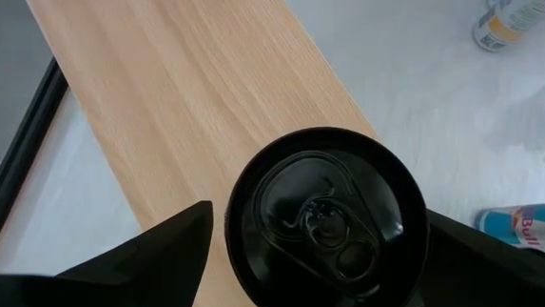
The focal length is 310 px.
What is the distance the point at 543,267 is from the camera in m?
0.06

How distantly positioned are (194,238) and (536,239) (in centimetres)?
35.6

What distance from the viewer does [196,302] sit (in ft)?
0.71

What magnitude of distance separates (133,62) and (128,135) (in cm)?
6.4

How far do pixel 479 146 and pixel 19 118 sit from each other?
593 mm

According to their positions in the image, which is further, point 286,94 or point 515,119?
point 515,119

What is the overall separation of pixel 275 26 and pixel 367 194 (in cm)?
22.1

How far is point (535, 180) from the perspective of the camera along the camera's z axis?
402 mm

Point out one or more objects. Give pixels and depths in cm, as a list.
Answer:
- black-topped can (327,222): 8.8 cm

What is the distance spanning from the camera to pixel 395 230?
8.7 centimetres

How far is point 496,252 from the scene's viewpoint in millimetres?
67

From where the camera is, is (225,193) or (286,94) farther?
(286,94)

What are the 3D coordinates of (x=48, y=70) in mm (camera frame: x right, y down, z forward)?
(-286, -106, 391)

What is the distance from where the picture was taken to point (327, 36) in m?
0.44

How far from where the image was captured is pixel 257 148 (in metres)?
0.24

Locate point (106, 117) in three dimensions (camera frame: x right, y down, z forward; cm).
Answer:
(-13.3, -2.8, 24.5)

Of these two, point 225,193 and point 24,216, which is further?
point 24,216

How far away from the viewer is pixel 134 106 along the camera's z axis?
9.77 inches
